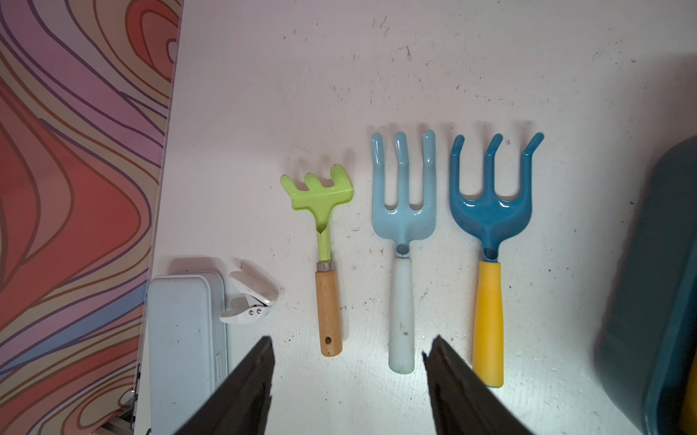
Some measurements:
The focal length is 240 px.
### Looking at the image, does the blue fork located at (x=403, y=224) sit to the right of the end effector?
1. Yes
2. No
1

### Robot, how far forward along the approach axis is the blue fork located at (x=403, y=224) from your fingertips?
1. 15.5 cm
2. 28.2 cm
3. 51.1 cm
1

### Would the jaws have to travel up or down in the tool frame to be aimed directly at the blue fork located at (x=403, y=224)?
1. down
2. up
1

